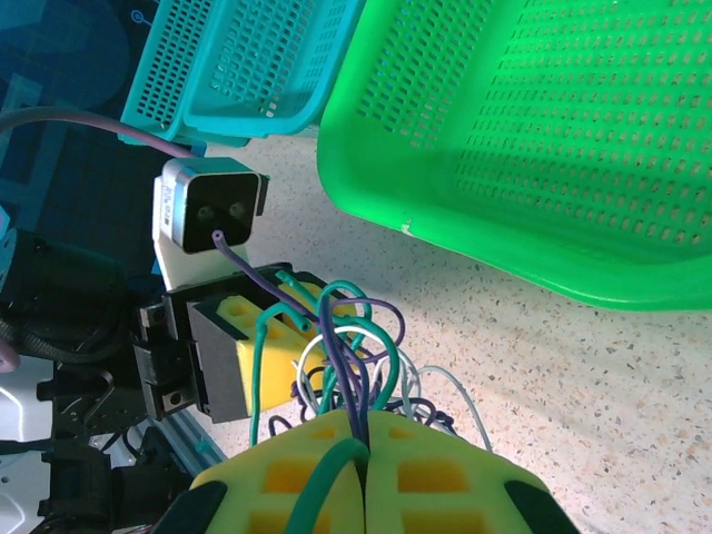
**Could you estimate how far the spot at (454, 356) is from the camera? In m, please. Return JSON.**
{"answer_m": 0.295}

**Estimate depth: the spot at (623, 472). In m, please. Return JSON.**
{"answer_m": 0.215}

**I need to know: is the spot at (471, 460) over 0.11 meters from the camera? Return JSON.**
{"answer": false}

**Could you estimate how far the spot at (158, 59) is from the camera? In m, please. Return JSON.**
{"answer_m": 0.669}

